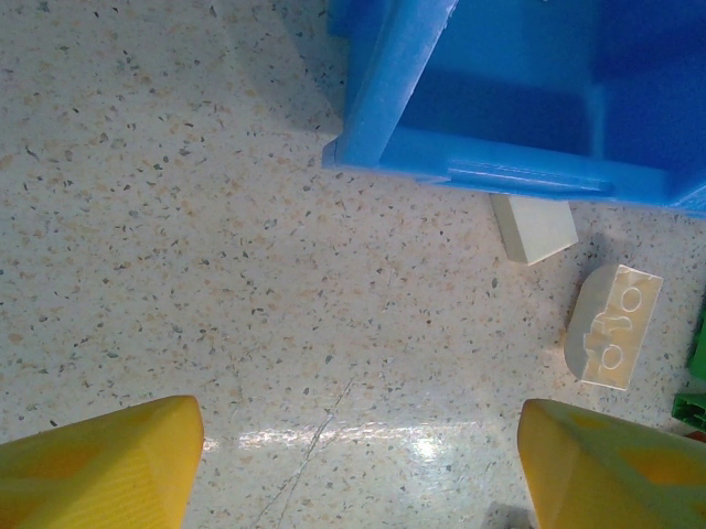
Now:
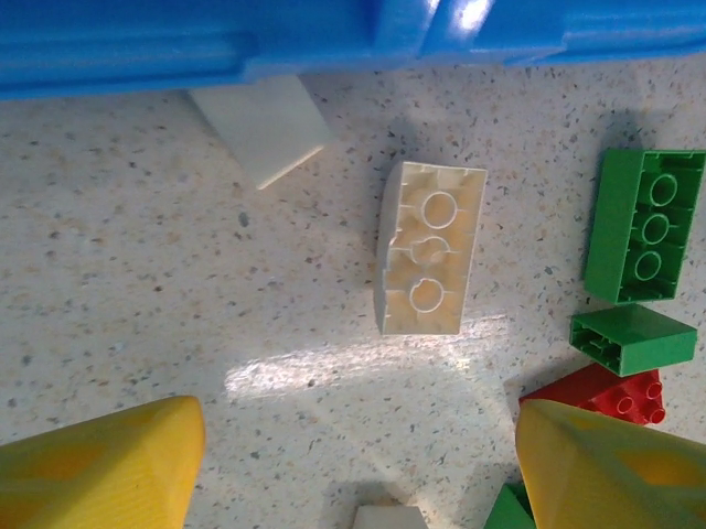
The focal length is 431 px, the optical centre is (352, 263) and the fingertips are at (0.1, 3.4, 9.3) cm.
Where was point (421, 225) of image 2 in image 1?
[615, 308]
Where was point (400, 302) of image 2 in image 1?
[594, 359]
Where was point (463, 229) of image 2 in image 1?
[642, 315]
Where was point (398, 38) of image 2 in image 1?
[687, 203]
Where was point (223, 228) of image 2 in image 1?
[480, 286]
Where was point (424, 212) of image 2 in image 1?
[622, 299]
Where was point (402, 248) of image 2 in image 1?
[600, 321]
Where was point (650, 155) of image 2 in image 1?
out of view
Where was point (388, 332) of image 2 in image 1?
[584, 378]
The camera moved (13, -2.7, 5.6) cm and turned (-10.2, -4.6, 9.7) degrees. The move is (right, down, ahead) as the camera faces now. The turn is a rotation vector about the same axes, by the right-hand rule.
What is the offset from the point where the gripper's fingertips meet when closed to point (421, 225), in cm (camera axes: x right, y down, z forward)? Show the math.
Same point in image 1: (615, 308)
Lens distortion: small
Without the rotation = (615, 308) rotated by (10.2, 4.6, -9.7) degrees = (664, 181)
Disparity in x = 664 − 421 = 243 px
Pixels from centre = 664 − 352 = 312 px
Depth = (focal length × move right − pixels from centre × move ahead) ÷ disparity = (431 × 13 − 312 × 5.6) ÷ 243 = (5603 − 1747.2) ÷ 243 = 3855.8 ÷ 243 = 15.9 cm
Right of the camera = (x − centre x) × depth ÷ focal length = (421 − 352) × 15.9 ÷ 431 = 2.5 cm
Down from the camera = (y − centre y) × depth ÷ focal length = (225 − 263) × 15.9 ÷ 431 = -1.4 cm
From the fingertips = (right, down, depth) − fingertips = (2.5, -1.4, 15.9) − (0.1, 3.4, 9.3) = (2.4, -4.8, 6.6) cm
Is that point where the fingertips would close? no
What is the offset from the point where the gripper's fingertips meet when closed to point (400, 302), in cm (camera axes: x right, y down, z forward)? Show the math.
Same point in image 1: (594, 359)
Lens distortion: small
Without the rotation = (594, 359) rotated by (10.2, 4.6, -9.7) degrees = (644, 238)
Disparity in x = 644 − 400 = 244 px
Pixels from centre = 644 − 352 = 292 px
Depth = (focal length × move right − pixels from centre × move ahead) ÷ disparity = (431 × 13 − 292 × 5.6) ÷ 244 = (5603 − 1635.2) ÷ 244 = 3967.8 ÷ 244 = 16.3 cm
Right of the camera = (x − centre x) × depth ÷ focal length = (400 − 352) × 16.3 ÷ 431 = 1.8 cm
Down from the camera = (y − centre y) × depth ÷ focal length = (302 − 263) × 16.3 ÷ 431 = 1.5 cm
From the fingertips = (right, down, depth) − fingertips = (1.8, 1.5, 16.3) − (0.1, 3.4, 9.3) = (1.7, -1.9, 7.0) cm
Is that point where the fingertips would close? no
